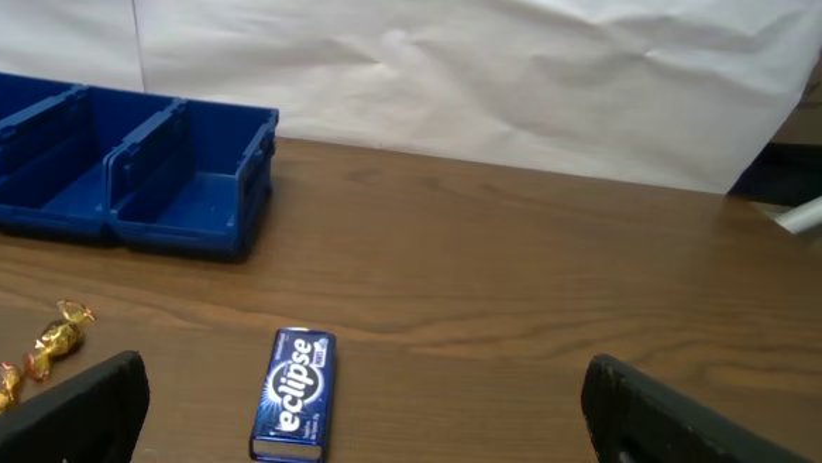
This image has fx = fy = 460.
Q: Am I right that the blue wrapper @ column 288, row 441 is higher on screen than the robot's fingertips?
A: No.
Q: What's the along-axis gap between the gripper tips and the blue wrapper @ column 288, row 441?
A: Around 2.9 inches forward.
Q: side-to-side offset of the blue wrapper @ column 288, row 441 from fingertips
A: 1.6 inches left, roughly.
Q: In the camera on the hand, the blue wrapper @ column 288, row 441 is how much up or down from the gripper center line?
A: I'd say 5.3 inches down.
